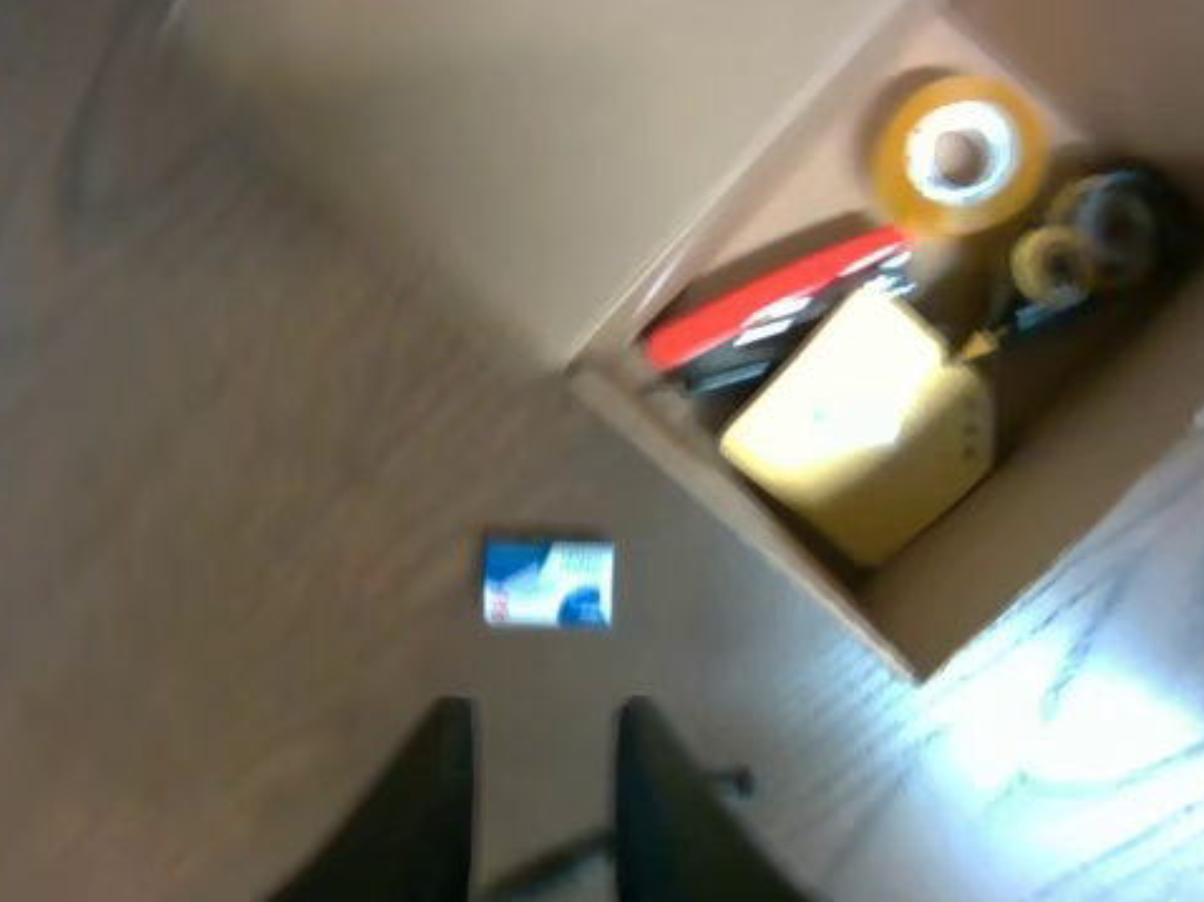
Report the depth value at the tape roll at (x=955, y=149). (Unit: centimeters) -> 30.0 centimeters
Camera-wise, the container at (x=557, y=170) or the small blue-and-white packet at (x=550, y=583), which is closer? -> The container
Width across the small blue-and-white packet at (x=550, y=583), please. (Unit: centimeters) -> 5.4 centimeters
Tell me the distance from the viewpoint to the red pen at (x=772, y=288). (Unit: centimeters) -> 30.5 centimeters
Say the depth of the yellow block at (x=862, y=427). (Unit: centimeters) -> 29.8 centimeters
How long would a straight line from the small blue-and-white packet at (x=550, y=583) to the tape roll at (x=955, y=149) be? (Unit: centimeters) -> 22.5 centimeters
